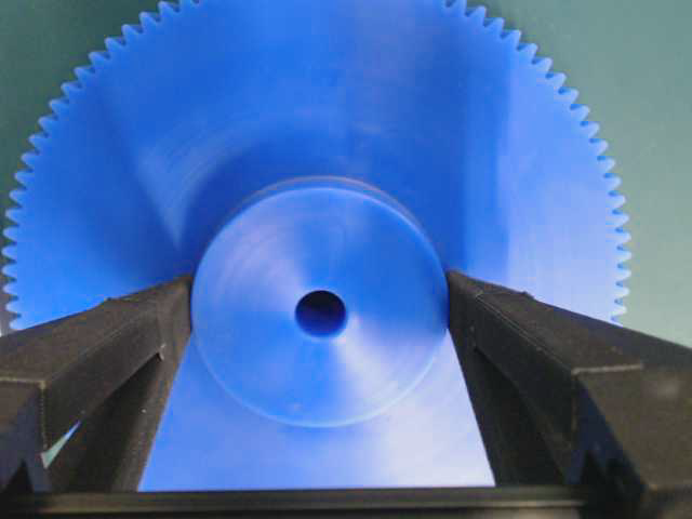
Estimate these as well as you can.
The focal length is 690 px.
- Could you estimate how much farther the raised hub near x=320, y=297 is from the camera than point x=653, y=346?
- Just about 61 millimetres.
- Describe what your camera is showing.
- A blue toothed gear with a raised round hub and a central hole sits between my dark gripper fingers, over a dark green surface.
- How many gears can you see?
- I can see one gear.
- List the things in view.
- Blue gear, dark gripper fingers, green surface
